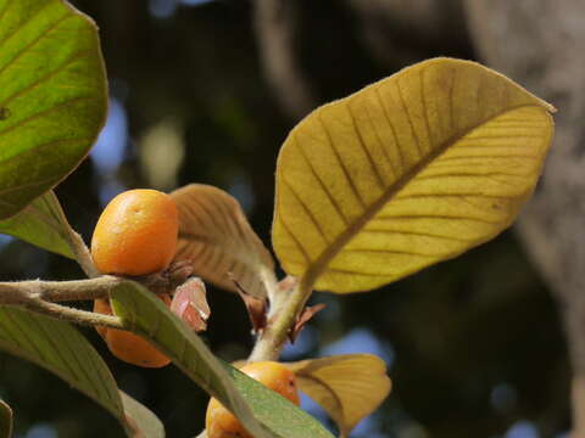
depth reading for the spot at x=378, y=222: 331 millimetres
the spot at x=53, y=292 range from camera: 271 millimetres
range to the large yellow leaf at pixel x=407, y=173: 323 millimetres
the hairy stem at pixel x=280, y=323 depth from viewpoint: 323 millimetres
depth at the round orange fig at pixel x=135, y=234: 293 millimetres
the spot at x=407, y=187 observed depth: 326 millimetres
